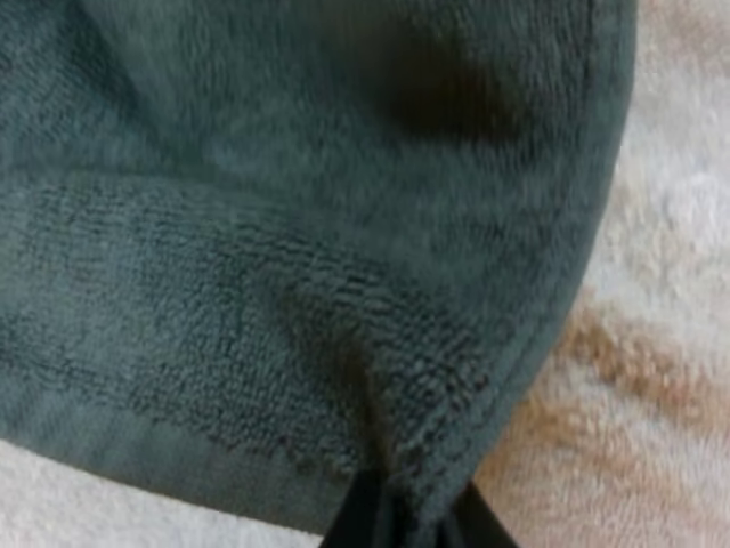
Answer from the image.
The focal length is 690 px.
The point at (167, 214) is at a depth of 16 centimeters.
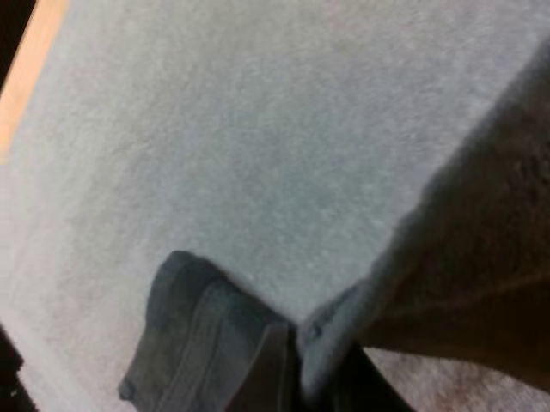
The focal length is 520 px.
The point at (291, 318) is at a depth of 36 centimeters.
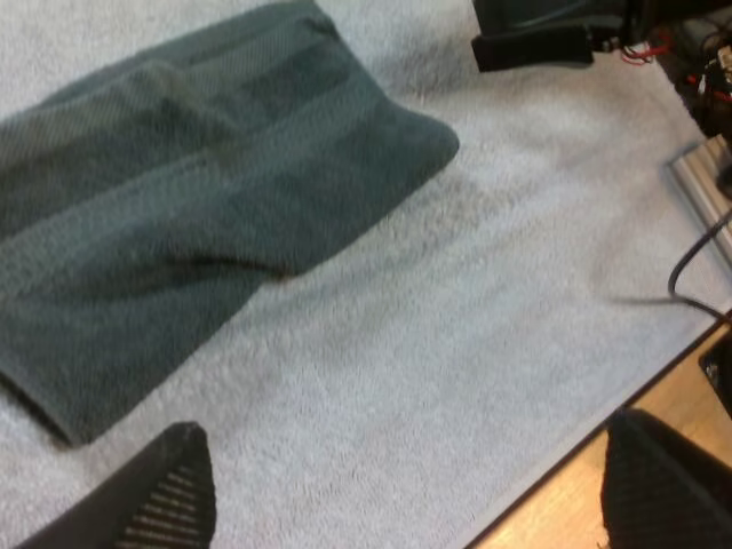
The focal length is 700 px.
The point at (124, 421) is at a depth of 29 centimeters.
